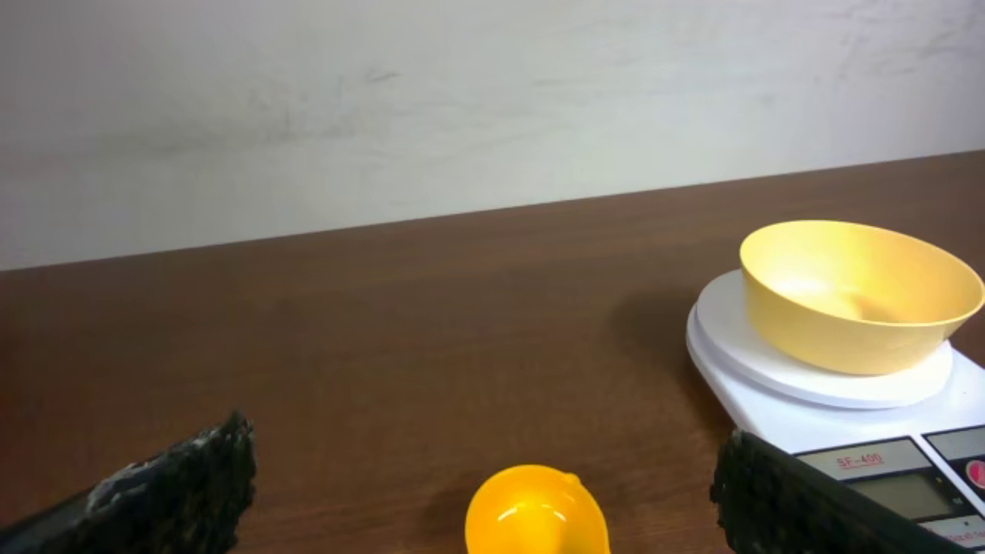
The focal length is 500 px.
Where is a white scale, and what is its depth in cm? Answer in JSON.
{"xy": [887, 430], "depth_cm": 26.3}
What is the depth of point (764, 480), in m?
0.084
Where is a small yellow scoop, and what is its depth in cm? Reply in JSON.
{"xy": [534, 514], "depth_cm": 24.1}
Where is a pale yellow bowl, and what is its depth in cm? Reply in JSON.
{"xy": [859, 294], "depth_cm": 33.1}
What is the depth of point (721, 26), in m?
0.544
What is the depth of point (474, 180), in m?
0.605
